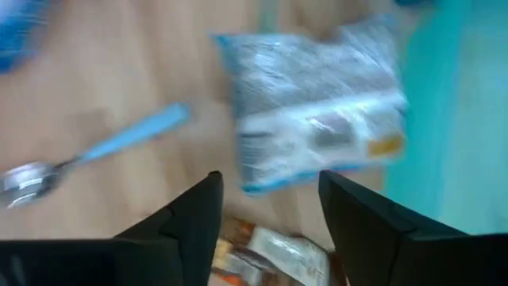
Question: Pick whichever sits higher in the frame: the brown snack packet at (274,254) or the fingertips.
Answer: The fingertips.

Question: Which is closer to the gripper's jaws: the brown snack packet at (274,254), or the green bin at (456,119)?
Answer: The brown snack packet.

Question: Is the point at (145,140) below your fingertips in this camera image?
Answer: No.

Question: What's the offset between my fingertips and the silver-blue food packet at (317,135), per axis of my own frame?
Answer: Right by 0.032 meters, up by 0.001 meters and forward by 0.063 meters.

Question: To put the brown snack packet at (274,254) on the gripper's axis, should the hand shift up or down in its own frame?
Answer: Down.

